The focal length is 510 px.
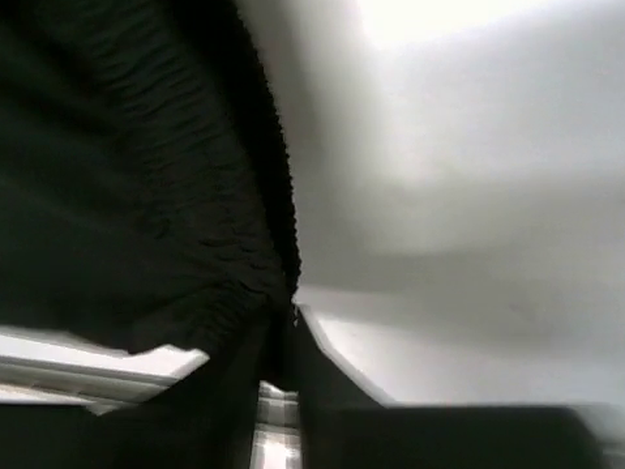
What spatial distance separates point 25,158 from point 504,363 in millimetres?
192

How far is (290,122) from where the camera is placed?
0.162 meters

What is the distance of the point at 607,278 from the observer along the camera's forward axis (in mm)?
150

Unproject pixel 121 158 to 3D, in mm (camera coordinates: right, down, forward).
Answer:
(-65, -26, 175)

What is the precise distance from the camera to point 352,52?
0.144m

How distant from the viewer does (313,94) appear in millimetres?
155

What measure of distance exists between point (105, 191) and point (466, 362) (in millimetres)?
148

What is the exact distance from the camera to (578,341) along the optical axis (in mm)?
166

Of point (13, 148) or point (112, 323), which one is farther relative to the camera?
point (112, 323)

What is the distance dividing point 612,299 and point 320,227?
0.308ft

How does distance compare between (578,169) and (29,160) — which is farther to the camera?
(29,160)

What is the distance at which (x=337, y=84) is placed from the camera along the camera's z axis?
0.493 feet

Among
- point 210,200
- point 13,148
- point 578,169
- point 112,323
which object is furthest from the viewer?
point 112,323

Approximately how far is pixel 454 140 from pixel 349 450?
0.127 metres

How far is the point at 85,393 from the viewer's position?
0.333m

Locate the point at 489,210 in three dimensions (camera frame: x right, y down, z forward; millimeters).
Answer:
(53, -7, 153)

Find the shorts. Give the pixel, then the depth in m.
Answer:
[80,132], 0.175 m

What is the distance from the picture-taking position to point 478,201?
15.3cm
